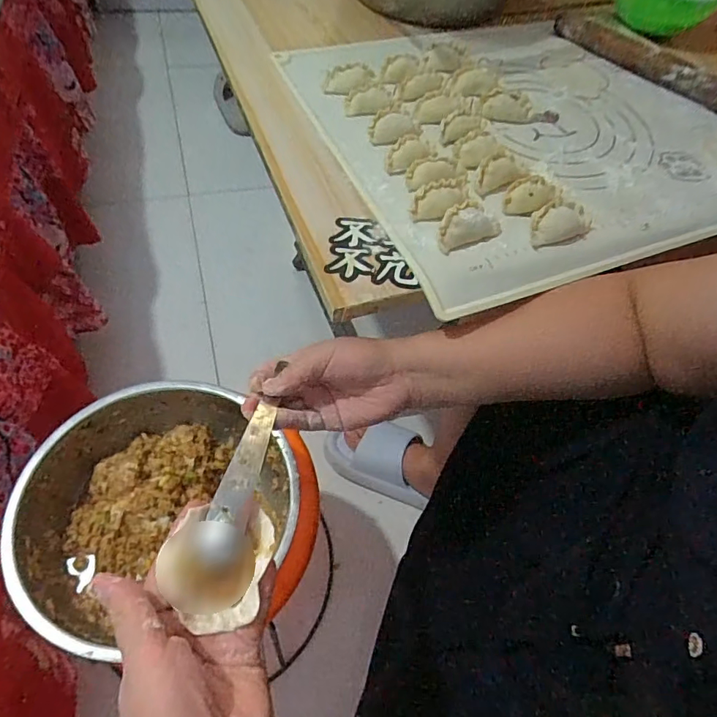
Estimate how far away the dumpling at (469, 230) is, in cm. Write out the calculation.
Endpoints: (438, 243), (499, 223)
Physical size: about 5.2 cm
Size in pixels = sqrt((499 - 438)^2 + (243 - 223)^2) = 64 px
Focal length: about 500 px
Depth = focal length * physical size / size in pixels = 500 * 5.2 / 64 = 40.6 cm
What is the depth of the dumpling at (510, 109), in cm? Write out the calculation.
Endpoints: (481, 105), (533, 111)
Physical size: about 5.5 cm
Size in pixels = sqrt((533 - 481)^2 + (111 - 105)^2) = 52 px
Depth = focal length * physical size / size in pixels = 500 * 5.5 / 52 = 52.9 cm
